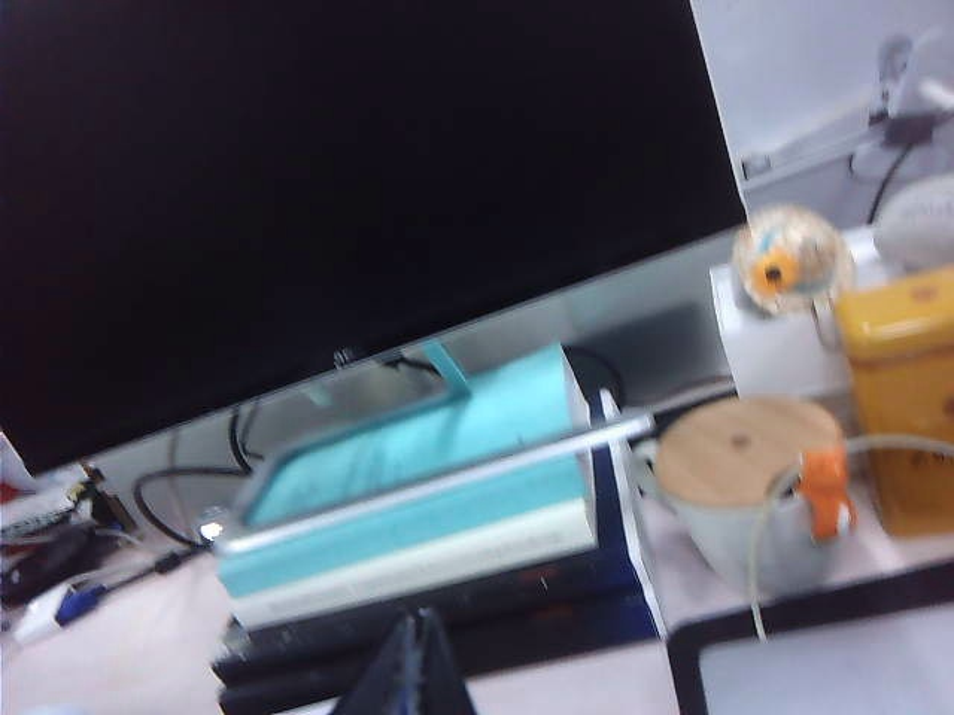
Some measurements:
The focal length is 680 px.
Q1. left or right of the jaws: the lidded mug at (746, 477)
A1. Right

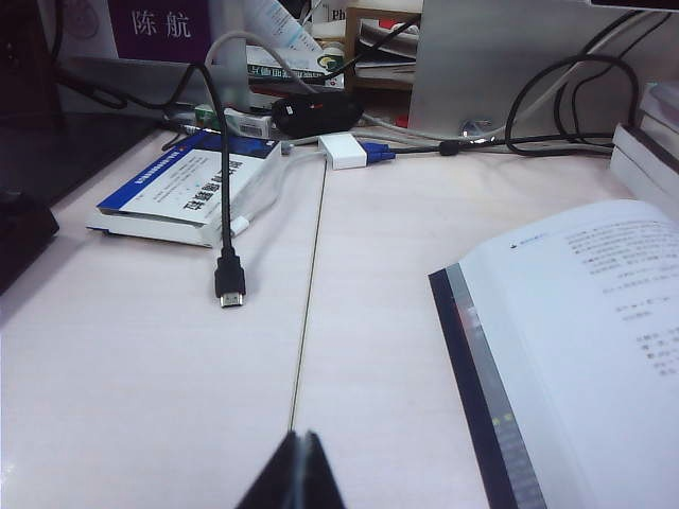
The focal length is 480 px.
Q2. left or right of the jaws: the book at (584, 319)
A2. Right

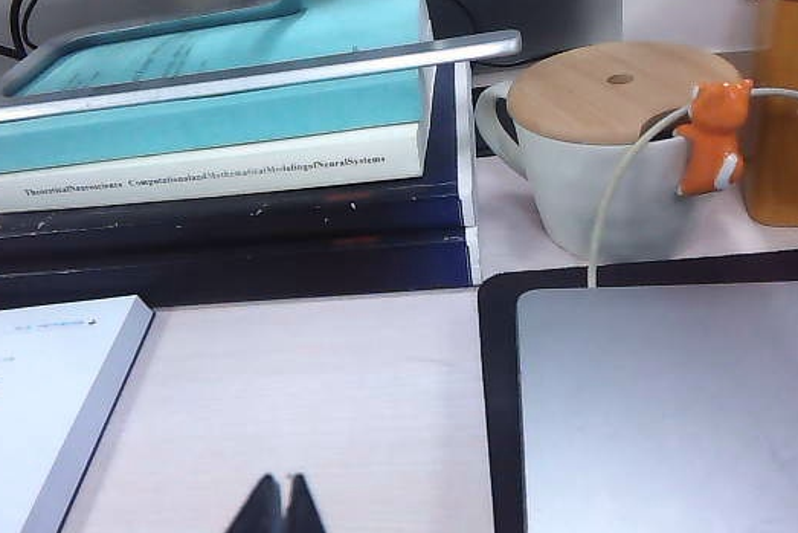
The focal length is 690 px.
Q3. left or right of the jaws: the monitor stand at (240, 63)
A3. Left

